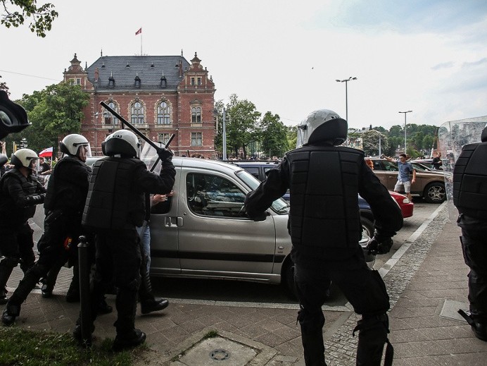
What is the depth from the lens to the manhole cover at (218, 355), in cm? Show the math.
Edge pixels: (210, 354), (229, 354)
True size parallel to the image plane ≈ 17.5 cm
Size in the image = 229 − 210 = 19 px
Focal length ≈ 350 px
Depth = focal length × true size / size in the image = 350 × 17.5 / 19 = 322.4 cm
